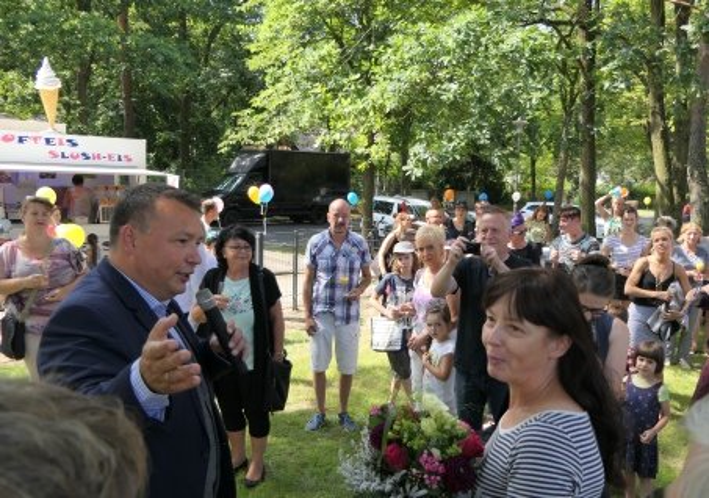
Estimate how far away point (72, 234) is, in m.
6.473
